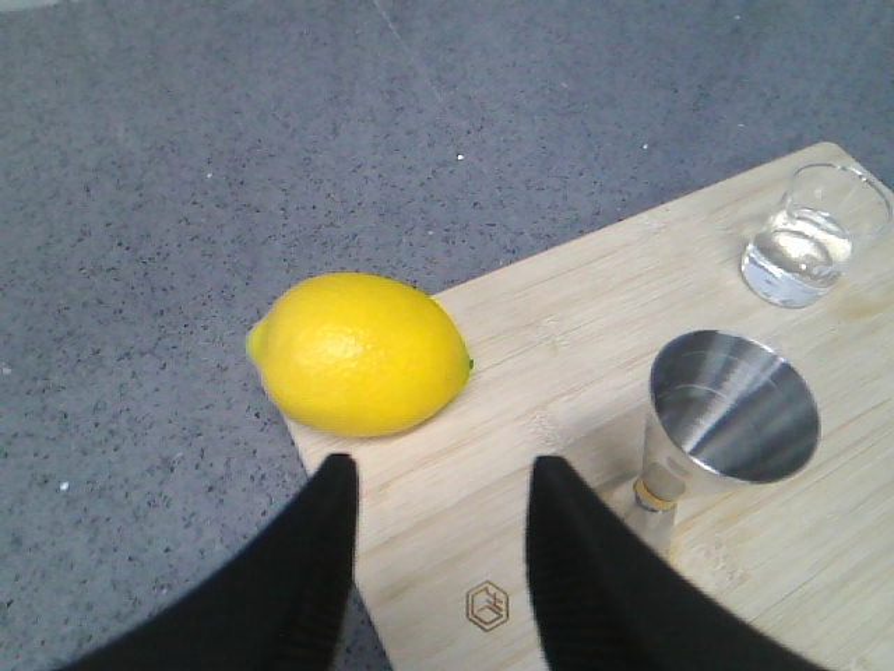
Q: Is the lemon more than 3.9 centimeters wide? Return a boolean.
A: True
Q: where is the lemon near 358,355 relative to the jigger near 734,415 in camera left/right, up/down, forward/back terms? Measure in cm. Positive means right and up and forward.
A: -12.0, 1.5, 4.7
